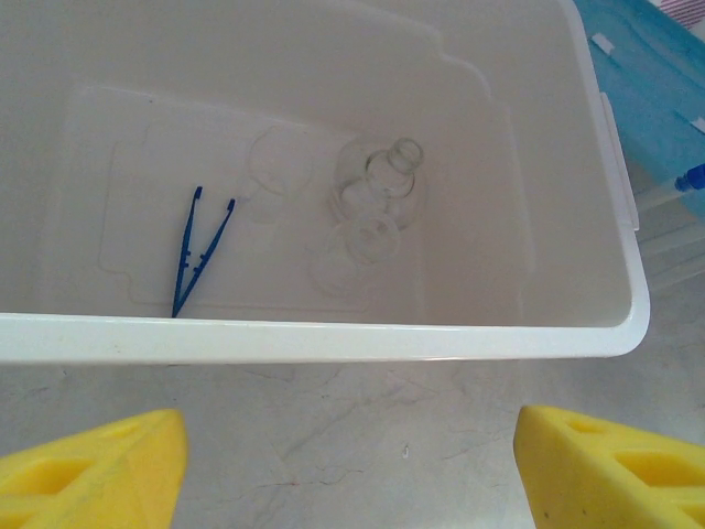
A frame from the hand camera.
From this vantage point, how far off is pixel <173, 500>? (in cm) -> 8.8
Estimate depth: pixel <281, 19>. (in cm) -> 27.4
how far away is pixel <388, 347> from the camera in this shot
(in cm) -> 15.4
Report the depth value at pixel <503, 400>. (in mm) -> 372
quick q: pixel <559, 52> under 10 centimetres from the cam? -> no
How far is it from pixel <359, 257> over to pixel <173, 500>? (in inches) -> 10.9
